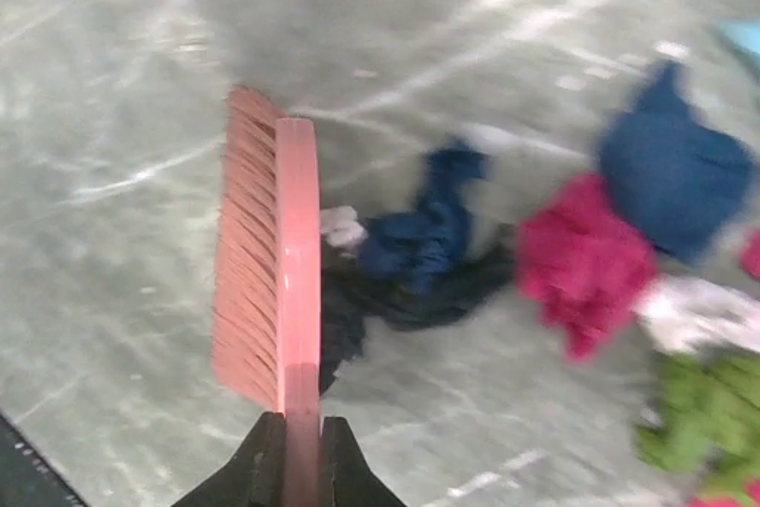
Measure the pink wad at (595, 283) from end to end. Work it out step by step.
Real span ≈ 4.6 cm
Endpoints: (542, 210), (625, 324)
Span in the image = √((625 − 542)² + (324 − 210)²) = 141 px
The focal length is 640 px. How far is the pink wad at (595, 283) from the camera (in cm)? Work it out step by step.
Depth = focal length × real span ÷ span in the image = 640 × 4.6 ÷ 141 = 20.9 cm
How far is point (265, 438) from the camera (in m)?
0.123
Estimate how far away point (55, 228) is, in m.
0.273
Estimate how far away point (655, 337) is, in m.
0.228
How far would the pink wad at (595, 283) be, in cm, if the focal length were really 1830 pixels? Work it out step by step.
Depth = focal length × real span ÷ span in the image = 1830 × 4.6 ÷ 141 = 59.7 cm
